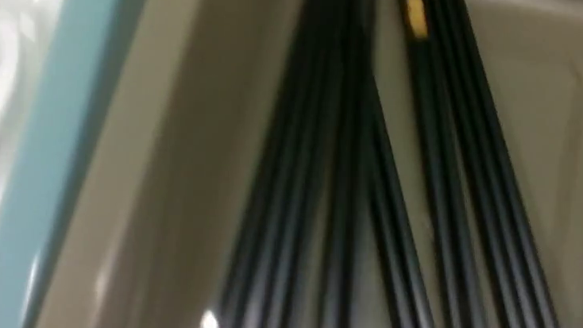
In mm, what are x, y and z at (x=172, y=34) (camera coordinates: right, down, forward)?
(-34, -37, 209)

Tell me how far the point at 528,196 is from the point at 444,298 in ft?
0.191

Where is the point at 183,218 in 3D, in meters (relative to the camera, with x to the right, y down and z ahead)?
(-0.035, 0.018, 0.235)

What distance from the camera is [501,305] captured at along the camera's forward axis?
0.890ft

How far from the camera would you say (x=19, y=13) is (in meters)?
0.269

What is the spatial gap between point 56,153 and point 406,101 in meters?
0.156

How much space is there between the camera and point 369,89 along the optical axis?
295mm

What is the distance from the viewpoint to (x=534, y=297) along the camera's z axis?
27.2 centimetres

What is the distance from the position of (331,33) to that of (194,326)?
0.132 metres

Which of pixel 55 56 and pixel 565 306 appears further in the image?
pixel 565 306

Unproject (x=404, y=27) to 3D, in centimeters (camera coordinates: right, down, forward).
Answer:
(4.8, -5.8, 31.1)

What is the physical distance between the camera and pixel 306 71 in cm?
29.7

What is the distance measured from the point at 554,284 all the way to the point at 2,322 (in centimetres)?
20.2

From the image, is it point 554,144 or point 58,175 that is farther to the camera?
point 554,144

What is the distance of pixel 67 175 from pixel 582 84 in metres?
0.219

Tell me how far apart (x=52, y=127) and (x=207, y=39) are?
0.058m

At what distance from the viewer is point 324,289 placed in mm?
269

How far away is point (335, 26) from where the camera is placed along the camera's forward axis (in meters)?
0.305

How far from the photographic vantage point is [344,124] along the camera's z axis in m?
0.290

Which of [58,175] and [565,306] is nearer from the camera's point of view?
[58,175]

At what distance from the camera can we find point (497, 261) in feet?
0.902
